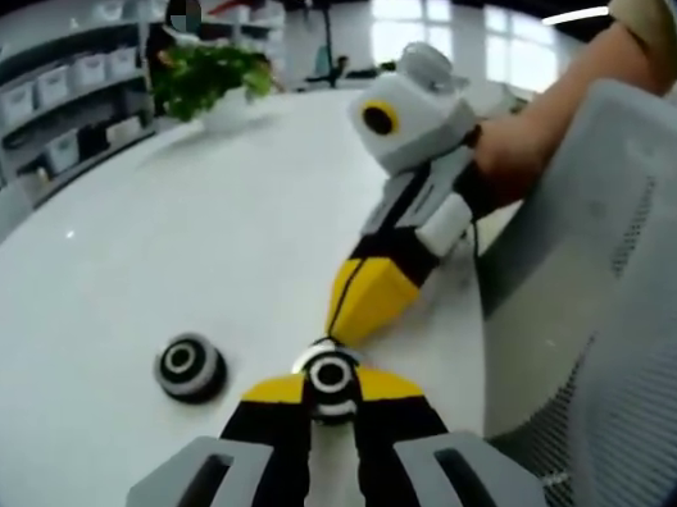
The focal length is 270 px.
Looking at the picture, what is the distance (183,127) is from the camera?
97.2cm

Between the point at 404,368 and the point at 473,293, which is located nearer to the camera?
the point at 404,368

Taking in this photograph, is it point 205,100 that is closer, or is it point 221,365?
point 221,365

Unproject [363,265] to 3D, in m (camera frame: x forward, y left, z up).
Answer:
(0.143, -0.013, -0.006)

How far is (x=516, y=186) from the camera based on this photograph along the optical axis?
0.559ft

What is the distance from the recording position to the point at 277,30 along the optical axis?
10.126ft

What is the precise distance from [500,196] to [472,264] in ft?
0.203

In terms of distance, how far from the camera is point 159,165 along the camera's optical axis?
513 mm

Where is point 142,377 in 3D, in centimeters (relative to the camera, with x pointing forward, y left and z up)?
(13.4, 12.9, -8.5)

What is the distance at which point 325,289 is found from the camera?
0.644ft

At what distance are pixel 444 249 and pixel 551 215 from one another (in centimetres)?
10.9

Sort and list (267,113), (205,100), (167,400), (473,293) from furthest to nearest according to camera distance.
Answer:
(267,113), (205,100), (473,293), (167,400)

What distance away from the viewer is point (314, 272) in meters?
0.212

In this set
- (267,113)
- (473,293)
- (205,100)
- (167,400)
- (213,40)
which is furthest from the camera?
(213,40)

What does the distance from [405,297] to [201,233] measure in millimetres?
227

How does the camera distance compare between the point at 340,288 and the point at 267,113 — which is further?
the point at 267,113

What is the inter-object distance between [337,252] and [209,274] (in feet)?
0.367

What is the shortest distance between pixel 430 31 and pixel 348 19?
57.47 inches

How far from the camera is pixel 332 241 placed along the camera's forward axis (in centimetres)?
24.3

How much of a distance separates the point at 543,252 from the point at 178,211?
39.6 cm

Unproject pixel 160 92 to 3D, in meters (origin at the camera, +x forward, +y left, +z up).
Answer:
(0.523, 0.473, 0.435)

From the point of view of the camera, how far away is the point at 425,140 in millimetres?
155

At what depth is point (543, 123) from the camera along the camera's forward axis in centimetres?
14.8
